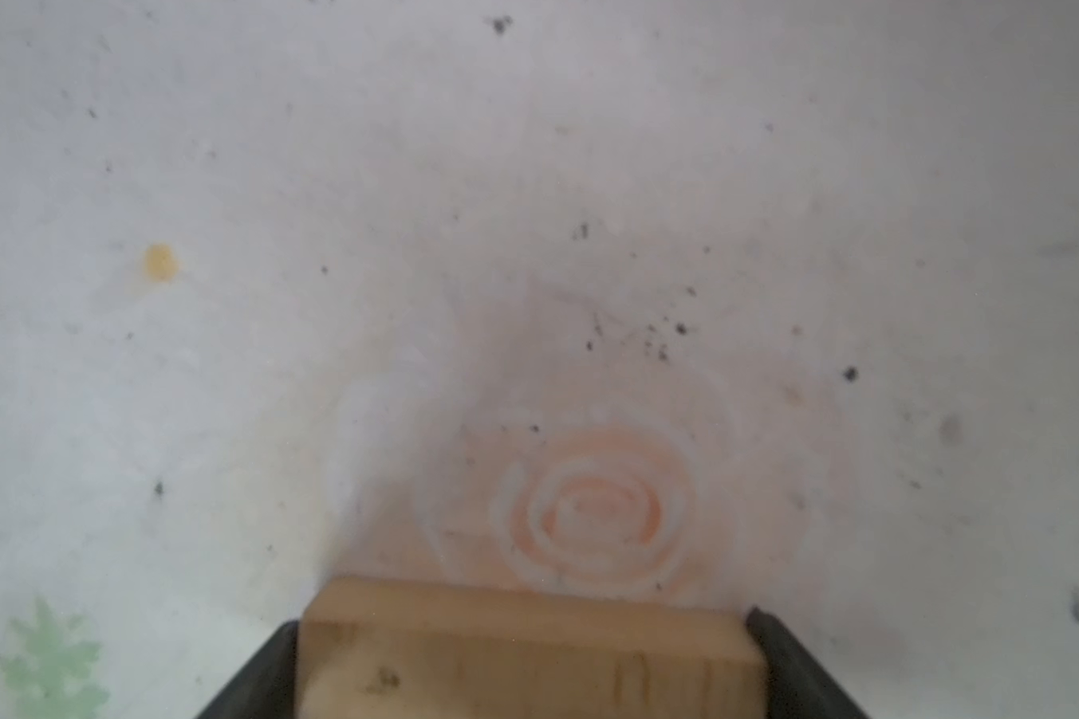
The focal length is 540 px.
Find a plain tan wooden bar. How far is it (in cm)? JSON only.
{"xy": [459, 688], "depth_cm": 8.3}
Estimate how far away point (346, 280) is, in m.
0.093
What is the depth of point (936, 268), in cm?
8.8
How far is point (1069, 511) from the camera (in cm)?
9.3
